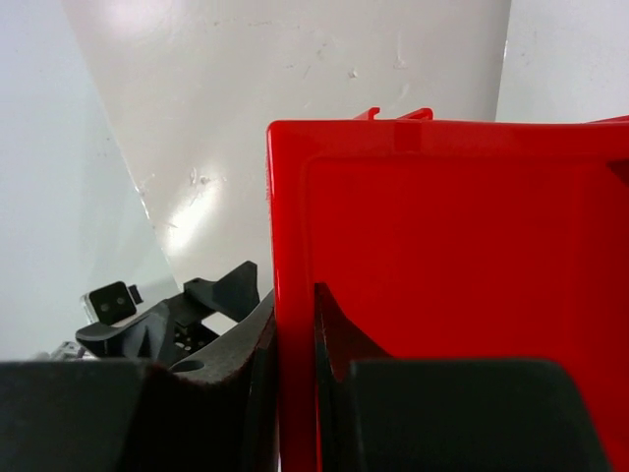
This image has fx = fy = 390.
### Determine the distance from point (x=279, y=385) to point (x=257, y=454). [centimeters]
3.3 centimeters.

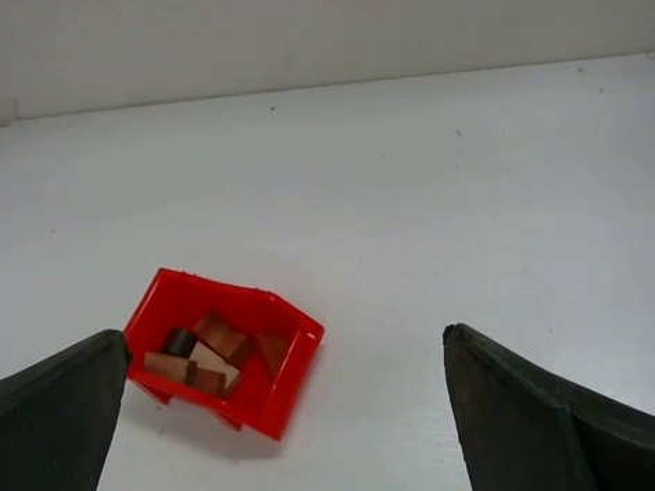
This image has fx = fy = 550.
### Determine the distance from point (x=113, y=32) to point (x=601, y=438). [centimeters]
83.8 centimeters.

